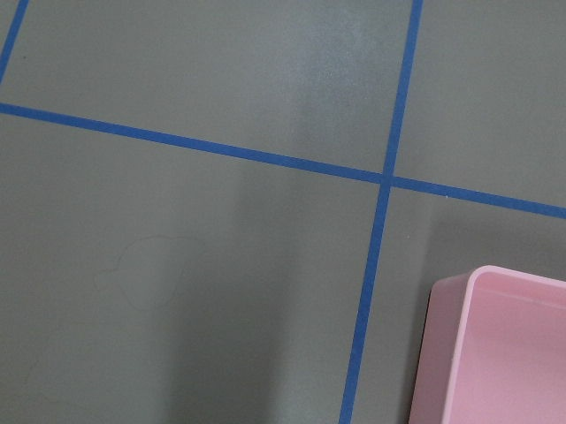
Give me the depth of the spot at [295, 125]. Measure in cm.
About 39.6 cm.
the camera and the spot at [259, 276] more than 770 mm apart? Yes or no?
No.
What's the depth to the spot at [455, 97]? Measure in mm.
About 394 mm.
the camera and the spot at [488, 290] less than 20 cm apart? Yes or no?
No.
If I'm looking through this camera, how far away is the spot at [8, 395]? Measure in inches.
About 14.4 in.
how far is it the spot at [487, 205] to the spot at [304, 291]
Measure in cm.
About 18.7 cm.
